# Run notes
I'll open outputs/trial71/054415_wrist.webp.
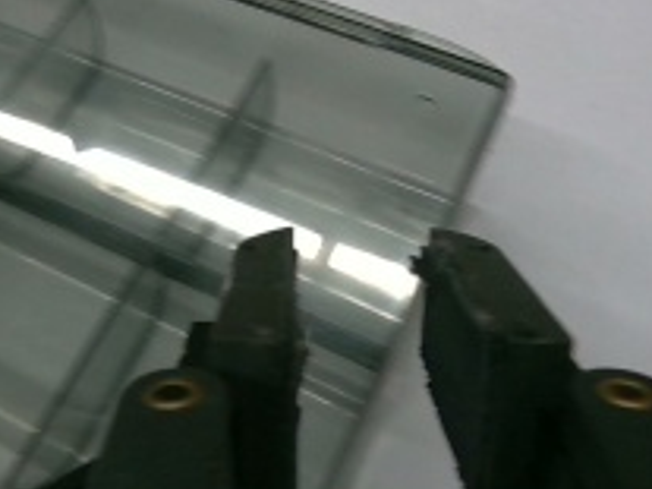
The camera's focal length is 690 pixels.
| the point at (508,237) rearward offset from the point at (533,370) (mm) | 116 |
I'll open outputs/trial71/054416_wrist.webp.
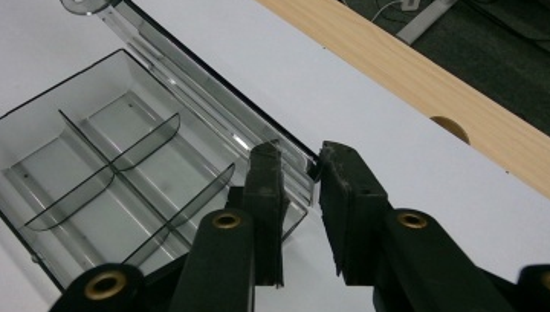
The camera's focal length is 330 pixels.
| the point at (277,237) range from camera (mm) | 77 |
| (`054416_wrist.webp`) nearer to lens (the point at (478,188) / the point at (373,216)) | point at (373,216) |
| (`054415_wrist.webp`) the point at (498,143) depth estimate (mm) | 201 |
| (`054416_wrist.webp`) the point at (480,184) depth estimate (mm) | 281 |
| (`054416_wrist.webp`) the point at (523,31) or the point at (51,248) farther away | point at (523,31) |
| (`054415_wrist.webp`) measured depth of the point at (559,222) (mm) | 192 |
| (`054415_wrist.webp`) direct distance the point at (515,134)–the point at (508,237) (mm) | 34 |
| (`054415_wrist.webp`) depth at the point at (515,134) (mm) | 203 |
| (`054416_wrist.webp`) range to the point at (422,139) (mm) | 295 |
